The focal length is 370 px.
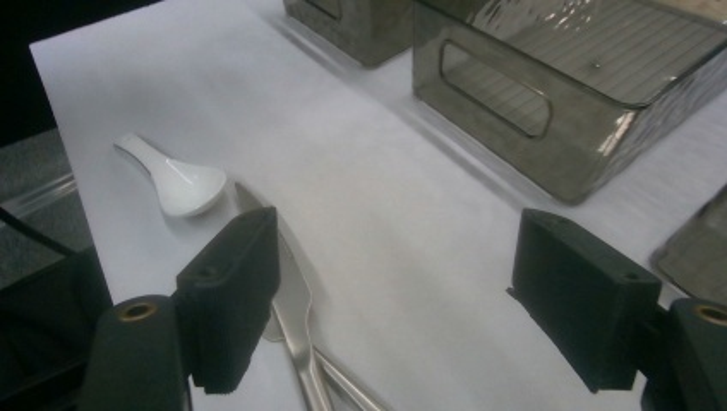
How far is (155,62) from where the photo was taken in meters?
0.353

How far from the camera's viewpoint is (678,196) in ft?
0.727

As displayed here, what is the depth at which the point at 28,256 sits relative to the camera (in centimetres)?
97.6

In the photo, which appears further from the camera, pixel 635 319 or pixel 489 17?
pixel 489 17

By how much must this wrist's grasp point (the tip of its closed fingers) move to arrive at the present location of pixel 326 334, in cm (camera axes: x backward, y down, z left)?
(-7.8, 6.0, 2.7)

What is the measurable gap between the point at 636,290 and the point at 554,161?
0.159 m

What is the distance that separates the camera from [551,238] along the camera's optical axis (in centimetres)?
8.6

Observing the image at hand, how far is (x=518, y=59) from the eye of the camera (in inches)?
7.54

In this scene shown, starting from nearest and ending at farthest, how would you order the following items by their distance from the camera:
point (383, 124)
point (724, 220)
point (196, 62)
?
point (724, 220)
point (383, 124)
point (196, 62)

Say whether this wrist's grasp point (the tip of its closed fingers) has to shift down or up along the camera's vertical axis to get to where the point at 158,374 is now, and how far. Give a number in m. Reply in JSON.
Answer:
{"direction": "down", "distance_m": 0.017}

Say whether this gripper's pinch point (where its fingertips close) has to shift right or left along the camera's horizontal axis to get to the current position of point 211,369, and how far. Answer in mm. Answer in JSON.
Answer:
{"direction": "left", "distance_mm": 37}

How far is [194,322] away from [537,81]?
19.1cm

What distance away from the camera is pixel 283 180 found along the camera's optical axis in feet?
0.833

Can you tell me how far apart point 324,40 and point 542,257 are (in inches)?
12.72

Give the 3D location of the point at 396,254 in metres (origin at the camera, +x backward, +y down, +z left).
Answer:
(-0.214, 0.028, -0.019)

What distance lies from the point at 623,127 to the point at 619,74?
0.507 ft

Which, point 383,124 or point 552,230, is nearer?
point 552,230

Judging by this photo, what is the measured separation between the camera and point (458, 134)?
0.266 metres

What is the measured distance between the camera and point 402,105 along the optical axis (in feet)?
0.950

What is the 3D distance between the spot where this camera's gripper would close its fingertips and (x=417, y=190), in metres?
0.131

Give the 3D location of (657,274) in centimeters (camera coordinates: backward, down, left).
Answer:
(-19.4, 3.6, -15.4)

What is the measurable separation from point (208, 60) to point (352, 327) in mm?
289

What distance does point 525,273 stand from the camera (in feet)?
0.320

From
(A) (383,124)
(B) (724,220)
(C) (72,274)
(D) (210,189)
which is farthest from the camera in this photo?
(C) (72,274)

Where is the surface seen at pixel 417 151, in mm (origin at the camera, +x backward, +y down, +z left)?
(-260, -38, -38)

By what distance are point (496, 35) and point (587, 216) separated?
0.180 m

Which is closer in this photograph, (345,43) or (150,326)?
(150,326)
